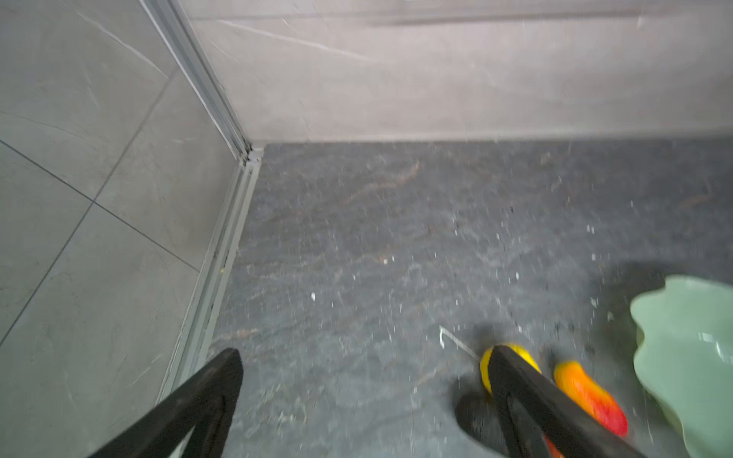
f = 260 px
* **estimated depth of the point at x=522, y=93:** 51 cm
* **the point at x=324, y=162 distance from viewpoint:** 56 cm
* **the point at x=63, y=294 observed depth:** 29 cm
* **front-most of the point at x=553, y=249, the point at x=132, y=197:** The point at x=132, y=197
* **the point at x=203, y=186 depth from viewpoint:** 49 cm
